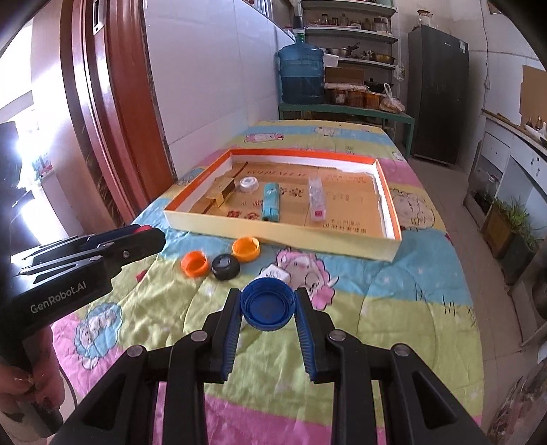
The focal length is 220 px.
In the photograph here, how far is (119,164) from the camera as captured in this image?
32.6cm

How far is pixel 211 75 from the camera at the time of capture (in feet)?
1.577

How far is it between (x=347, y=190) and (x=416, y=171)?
69.66 inches

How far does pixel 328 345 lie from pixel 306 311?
0.023 m

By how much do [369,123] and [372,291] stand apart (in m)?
1.963

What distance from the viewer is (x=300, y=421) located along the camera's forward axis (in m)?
0.104

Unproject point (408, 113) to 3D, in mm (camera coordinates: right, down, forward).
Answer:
(1416, -1182, 1754)

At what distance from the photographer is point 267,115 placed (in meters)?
0.974

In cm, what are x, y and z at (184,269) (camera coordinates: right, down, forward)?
(-9.7, 5.0, 21.9)

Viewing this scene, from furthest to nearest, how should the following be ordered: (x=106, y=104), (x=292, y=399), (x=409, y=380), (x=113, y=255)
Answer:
(x=106, y=104) > (x=292, y=399) > (x=113, y=255) > (x=409, y=380)

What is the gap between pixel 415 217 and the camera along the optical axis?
27.6 centimetres

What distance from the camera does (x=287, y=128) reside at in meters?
0.682

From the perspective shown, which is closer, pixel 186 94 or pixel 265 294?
pixel 265 294

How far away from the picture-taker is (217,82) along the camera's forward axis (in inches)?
20.14

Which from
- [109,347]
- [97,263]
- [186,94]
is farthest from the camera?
[186,94]

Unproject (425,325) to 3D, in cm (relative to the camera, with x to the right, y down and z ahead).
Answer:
(14.6, 9.4, 15.1)

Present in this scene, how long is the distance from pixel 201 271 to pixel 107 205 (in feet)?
1.400

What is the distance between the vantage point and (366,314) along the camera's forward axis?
6.78 inches

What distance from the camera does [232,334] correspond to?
8.3cm

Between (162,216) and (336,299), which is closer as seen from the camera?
(336,299)

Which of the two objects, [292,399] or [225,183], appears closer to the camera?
[292,399]

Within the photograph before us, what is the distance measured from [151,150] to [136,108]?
0.091 m

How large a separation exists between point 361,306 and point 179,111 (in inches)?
19.00
